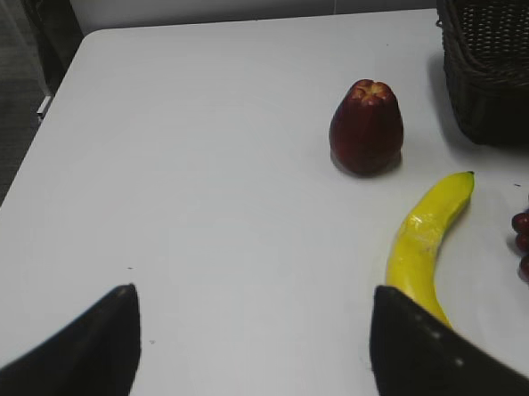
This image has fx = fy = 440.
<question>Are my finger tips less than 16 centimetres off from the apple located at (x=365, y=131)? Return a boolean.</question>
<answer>false</answer>
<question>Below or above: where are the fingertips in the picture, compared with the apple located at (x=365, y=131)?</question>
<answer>below</answer>
